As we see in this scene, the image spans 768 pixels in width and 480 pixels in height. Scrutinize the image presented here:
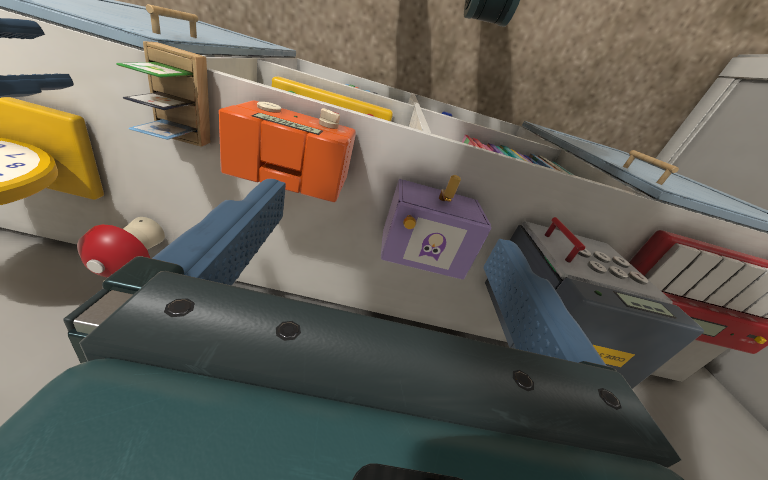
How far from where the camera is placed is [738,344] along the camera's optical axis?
611mm

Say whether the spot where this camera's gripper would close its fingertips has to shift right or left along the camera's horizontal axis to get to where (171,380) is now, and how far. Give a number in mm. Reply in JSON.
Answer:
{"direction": "left", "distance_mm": 36}

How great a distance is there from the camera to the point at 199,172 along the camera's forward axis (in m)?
0.533

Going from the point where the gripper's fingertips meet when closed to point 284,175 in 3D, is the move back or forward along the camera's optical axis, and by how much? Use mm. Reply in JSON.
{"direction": "forward", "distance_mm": 265}

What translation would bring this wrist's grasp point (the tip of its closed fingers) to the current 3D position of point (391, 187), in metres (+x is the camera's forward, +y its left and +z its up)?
(0.378, -0.010, 0.089)

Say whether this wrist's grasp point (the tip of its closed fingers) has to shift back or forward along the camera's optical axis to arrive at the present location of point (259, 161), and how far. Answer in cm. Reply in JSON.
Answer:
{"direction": "forward", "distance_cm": 25.8}

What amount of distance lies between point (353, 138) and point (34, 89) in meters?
0.330

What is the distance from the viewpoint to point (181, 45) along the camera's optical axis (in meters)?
0.482

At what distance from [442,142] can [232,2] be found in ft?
3.355

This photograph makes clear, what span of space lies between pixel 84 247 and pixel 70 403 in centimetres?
64.9

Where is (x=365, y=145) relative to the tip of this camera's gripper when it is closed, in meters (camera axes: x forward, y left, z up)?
(0.341, 0.035, 0.153)

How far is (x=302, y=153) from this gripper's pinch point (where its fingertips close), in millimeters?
295

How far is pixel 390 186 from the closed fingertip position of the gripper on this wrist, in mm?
388

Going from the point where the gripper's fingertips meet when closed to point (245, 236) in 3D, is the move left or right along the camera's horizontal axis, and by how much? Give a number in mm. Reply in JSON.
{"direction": "left", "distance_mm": 54}

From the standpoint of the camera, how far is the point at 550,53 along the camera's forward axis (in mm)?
1025

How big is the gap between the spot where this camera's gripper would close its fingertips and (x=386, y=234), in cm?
33.9

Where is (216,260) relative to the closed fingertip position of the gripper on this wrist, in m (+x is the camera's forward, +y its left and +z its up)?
(-0.064, 0.054, -0.013)

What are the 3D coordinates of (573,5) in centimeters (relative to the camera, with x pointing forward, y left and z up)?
(95.4, -61.8, 76.5)

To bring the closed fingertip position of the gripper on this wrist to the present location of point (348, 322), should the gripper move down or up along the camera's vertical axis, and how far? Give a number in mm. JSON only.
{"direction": "down", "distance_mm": 24}

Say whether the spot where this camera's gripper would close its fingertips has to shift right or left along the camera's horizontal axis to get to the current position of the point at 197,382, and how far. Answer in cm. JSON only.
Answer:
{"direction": "left", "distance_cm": 3.3}
